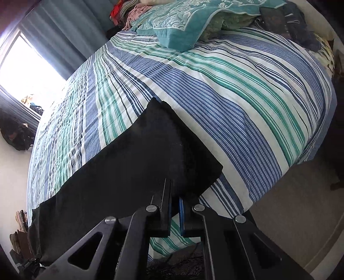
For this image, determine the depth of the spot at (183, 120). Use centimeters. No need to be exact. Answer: around 17 cm
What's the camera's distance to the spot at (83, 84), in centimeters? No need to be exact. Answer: around 56 cm
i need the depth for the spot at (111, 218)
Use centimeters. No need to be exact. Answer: around 6 cm
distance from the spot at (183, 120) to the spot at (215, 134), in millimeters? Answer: around 48 mm
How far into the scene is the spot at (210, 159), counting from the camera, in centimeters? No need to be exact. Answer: around 13 cm
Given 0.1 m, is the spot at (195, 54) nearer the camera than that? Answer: no
